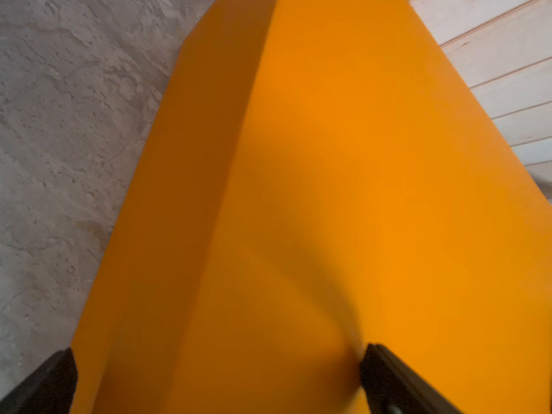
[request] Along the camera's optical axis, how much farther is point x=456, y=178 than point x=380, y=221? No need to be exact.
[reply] 2 inches
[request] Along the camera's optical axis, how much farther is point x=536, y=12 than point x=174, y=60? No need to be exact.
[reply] 3 inches
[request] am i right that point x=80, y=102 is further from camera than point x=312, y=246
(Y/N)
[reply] Y
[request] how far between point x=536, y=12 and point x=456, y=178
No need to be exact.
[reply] 8 inches
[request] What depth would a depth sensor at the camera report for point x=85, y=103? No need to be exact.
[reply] 6 inches
